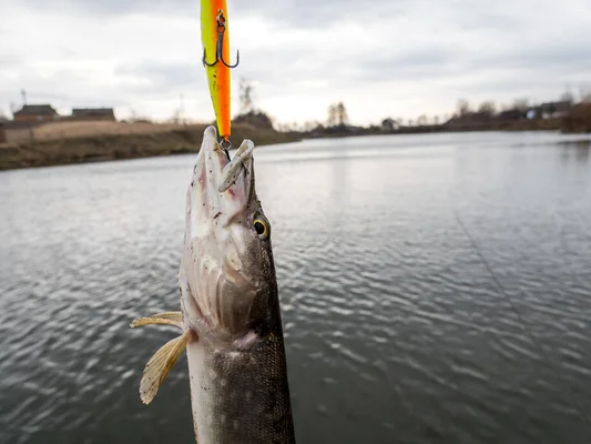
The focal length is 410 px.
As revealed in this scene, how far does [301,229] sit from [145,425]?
42.1ft

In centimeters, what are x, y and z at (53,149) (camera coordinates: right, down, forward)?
(-4230, -1270, 7222)

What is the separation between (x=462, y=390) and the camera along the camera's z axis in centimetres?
732

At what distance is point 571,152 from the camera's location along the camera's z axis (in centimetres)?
4646

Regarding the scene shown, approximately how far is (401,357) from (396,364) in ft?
0.86

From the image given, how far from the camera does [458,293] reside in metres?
11.0

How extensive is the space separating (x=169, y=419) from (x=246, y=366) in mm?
5228

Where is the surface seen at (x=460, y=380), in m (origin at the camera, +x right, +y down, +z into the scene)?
(3.08, 2.94, 7.59)

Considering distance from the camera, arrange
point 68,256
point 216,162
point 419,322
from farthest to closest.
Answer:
1. point 68,256
2. point 419,322
3. point 216,162

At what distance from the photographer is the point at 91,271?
14.6 metres

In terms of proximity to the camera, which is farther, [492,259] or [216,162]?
[492,259]

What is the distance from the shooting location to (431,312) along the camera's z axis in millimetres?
10115

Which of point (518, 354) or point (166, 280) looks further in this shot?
point (166, 280)

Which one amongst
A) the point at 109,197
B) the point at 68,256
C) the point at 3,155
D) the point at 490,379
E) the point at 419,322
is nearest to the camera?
the point at 490,379

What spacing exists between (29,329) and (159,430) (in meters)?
5.74

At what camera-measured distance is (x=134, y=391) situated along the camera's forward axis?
796 cm

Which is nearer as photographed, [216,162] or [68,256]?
[216,162]

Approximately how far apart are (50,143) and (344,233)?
7413 centimetres

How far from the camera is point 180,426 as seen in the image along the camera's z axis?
7001mm

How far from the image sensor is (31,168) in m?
62.2

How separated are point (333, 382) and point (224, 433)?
528 centimetres

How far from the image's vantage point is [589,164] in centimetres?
3510

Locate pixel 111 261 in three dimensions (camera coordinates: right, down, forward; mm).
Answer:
(-7002, 1500, 15673)
